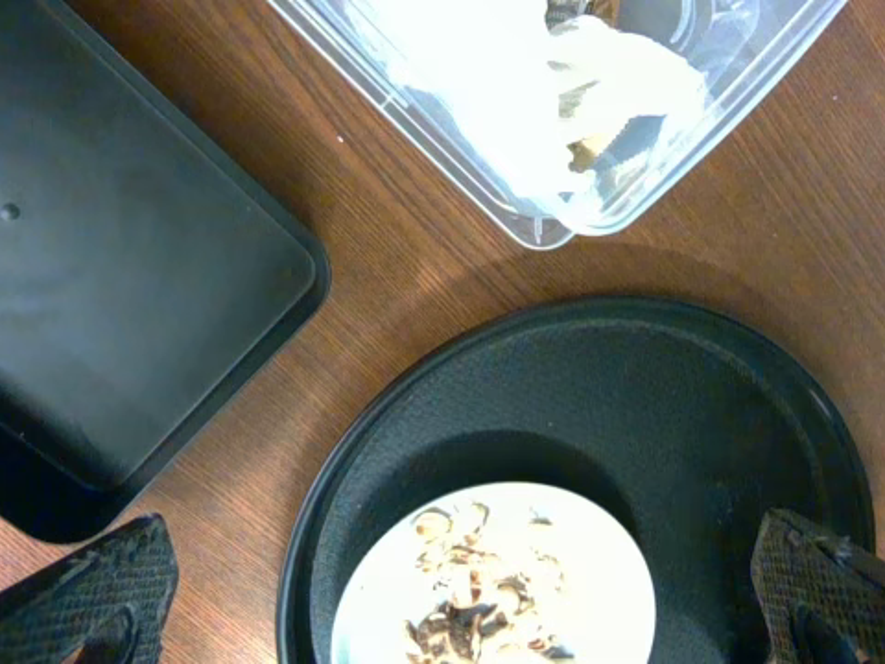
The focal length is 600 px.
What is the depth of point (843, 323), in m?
0.372
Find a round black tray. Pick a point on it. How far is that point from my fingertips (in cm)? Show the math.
Where the fingertips would meet: pixel (465, 546), depth ~ 9.5 cm
Round black tray: pixel (622, 399), depth ~ 34.8 cm
Ahead = object depth - fingertip depth = 34.8 - 9.5 = 25.3 cm
Right of the fingertips ~ 8.8 cm
Down from the fingertips ~ 0.4 cm
Straight-line distance = sqrt(ahead**2 + right**2 + down**2) = sqrt(25.3**2 + 8.8**2 + 0.4**2) = 26.8 cm
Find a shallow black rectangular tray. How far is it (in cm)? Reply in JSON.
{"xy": [106, 275], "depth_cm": 29.1}
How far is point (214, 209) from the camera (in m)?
0.295
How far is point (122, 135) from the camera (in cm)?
28.3
